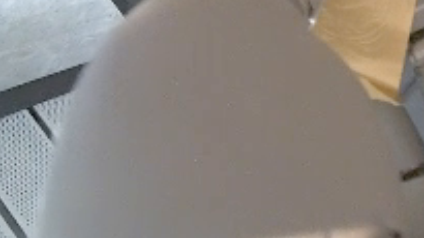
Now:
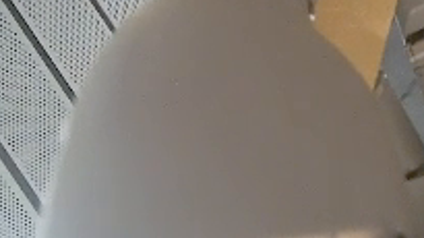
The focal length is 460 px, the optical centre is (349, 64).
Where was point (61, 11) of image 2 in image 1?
[32, 174]
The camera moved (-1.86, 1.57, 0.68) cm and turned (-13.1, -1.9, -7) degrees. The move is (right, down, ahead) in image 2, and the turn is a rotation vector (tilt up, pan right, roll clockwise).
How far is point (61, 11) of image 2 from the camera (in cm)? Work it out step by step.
Same point in image 1: (32, 174)
Lens distortion: small, but non-square pixels can throw off triangulation
Estimated depth ≈ 130.3 cm
